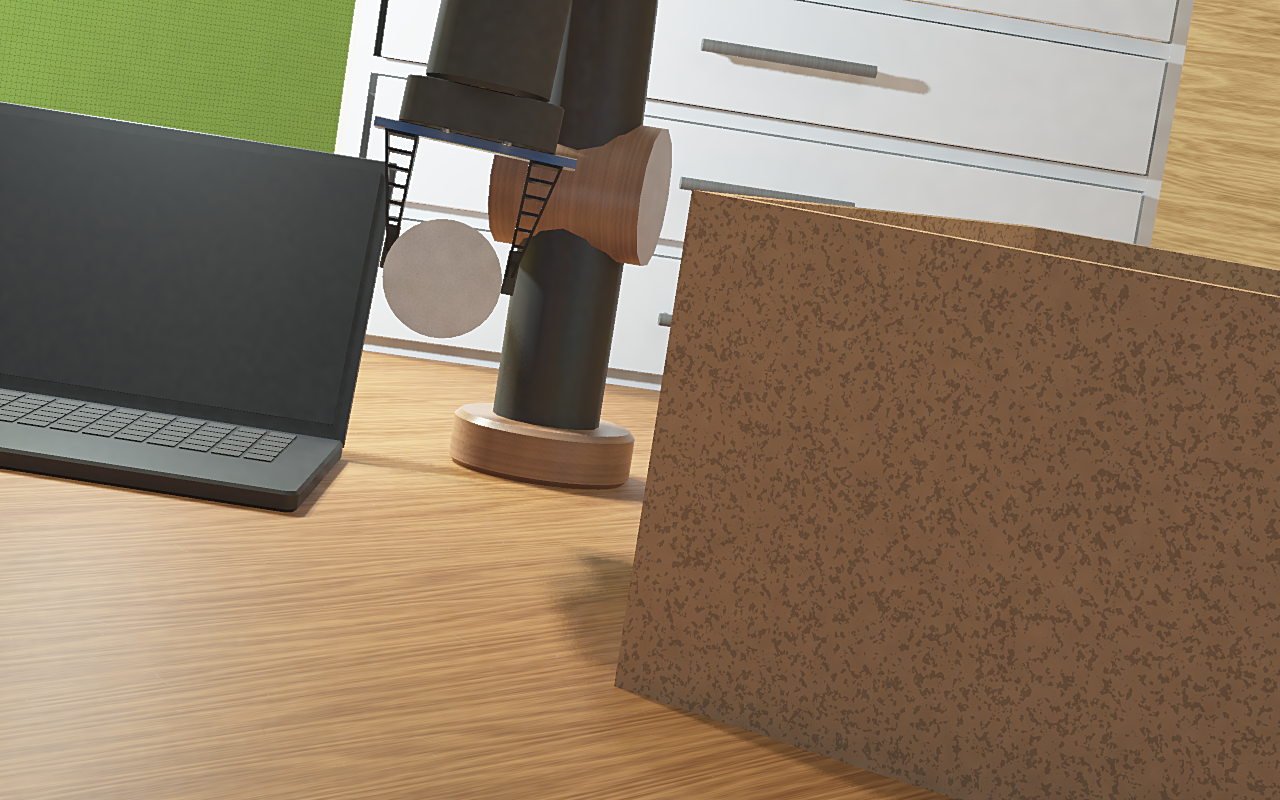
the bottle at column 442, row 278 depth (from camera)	1.30 m
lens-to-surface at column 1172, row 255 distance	1.29 m
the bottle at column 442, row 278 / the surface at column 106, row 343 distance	0.42 m
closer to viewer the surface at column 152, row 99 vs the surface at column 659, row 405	the surface at column 659, row 405
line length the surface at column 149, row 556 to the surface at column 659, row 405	0.29 m
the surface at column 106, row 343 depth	1.65 m
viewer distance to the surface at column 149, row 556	1.26 m
